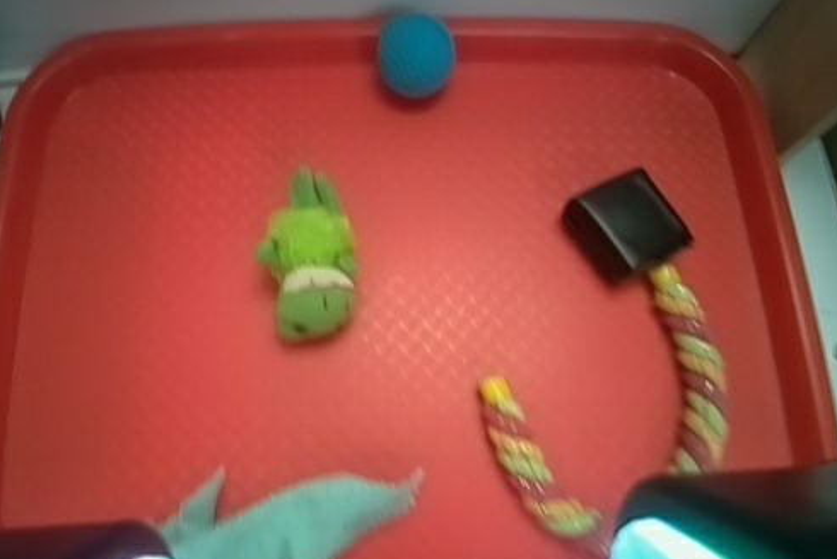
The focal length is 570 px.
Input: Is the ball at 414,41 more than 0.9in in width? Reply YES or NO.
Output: YES.
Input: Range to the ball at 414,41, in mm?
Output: 288mm.
